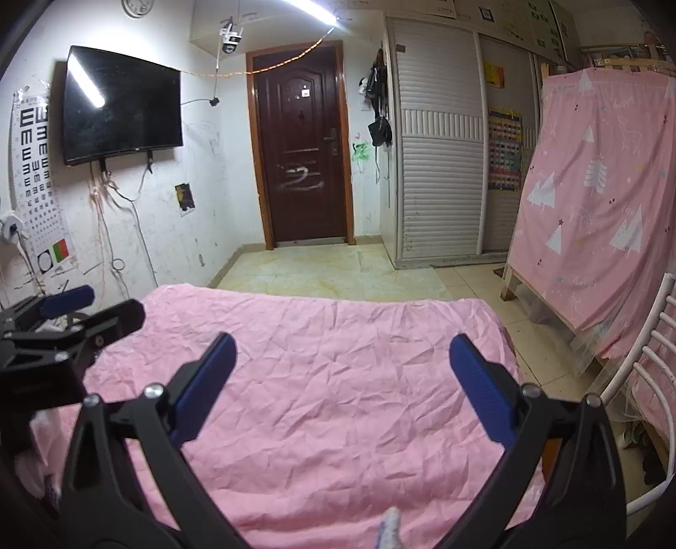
How much farther than pixel (455, 425) is pixel (188, 103) from the camera? Measure in meters. Answer: 1.21
Which one is closer up, pixel (252, 302) or pixel (530, 336)? Answer: pixel (252, 302)
distance from pixel (188, 103) to pixel (455, 425)? Measure in meters. Answer: 2.18
From the camera, how far is pixel (259, 260)? Measure in meters. Answer: 2.38
